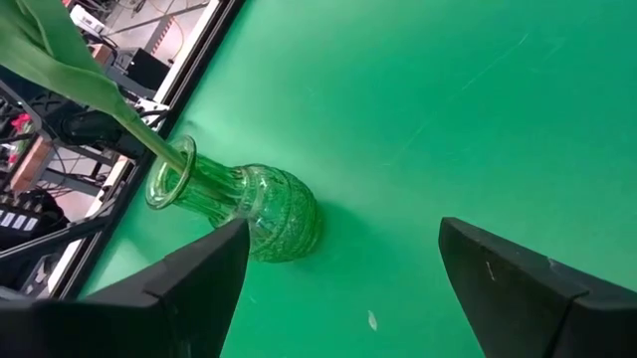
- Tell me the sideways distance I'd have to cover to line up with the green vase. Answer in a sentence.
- Measured sideways from the fingers, the position of the green vase is 55 millimeters to the left.
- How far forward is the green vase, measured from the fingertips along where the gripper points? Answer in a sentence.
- Along where the gripper points, the separation between its tips and the green vase is 110 millimeters.
